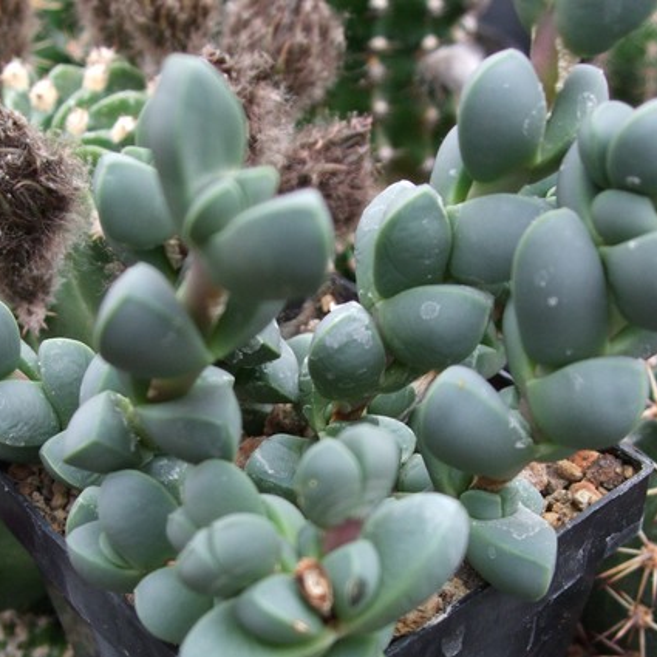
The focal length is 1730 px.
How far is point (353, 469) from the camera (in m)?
0.22
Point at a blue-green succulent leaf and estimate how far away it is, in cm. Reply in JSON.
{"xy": [192, 129], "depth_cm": 20.5}
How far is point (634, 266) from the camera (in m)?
0.22
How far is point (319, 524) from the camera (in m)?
0.23
